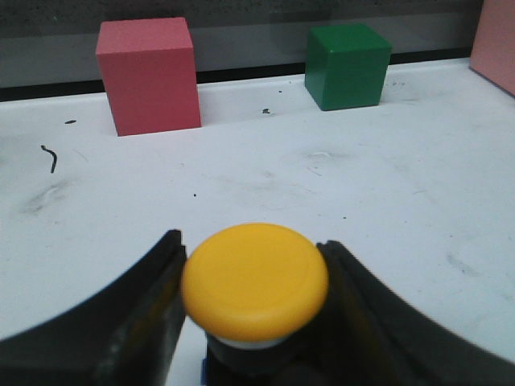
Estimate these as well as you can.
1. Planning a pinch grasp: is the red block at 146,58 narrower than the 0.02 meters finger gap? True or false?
False.
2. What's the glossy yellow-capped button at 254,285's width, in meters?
0.037 meters.
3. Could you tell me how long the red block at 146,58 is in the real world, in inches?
3.3 inches.
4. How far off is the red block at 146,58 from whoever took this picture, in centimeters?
25.2 centimeters.
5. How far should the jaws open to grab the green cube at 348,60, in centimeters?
6.3 centimeters.
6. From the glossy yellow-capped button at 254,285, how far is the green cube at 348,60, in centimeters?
23.3 centimeters.
